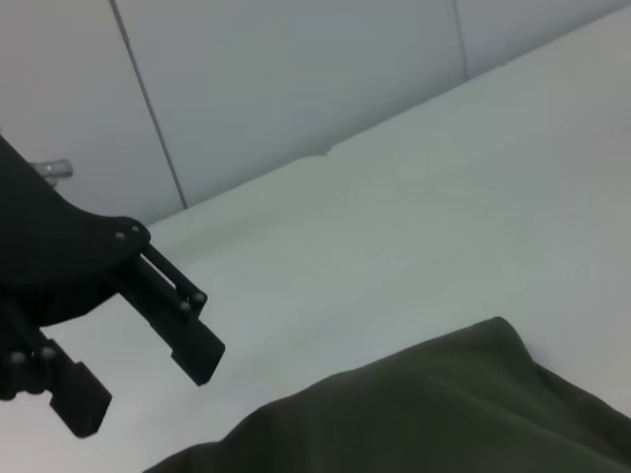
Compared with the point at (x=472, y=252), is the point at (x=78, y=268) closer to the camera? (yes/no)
Yes.
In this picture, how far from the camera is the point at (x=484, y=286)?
Roughly 561 millimeters.
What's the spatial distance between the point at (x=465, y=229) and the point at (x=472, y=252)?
I get 39 millimeters.
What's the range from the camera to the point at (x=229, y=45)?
The camera is 843 millimeters from the point at (x=229, y=45).
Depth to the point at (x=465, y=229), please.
The depth is 641 millimeters.
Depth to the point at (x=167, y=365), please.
The depth is 582 millimeters.
